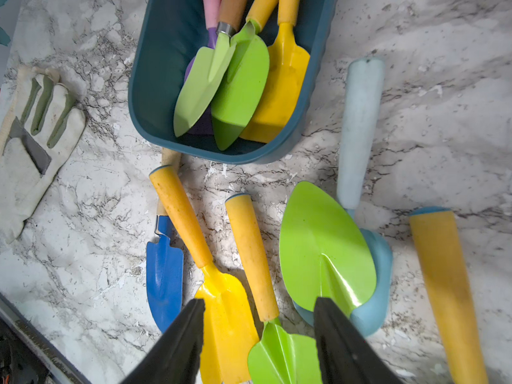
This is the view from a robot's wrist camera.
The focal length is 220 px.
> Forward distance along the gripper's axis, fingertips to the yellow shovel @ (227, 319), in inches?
2.9 inches.
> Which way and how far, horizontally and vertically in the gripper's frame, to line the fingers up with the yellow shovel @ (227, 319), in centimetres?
Left: 2.6 centimetres; down: 11.1 centimetres.
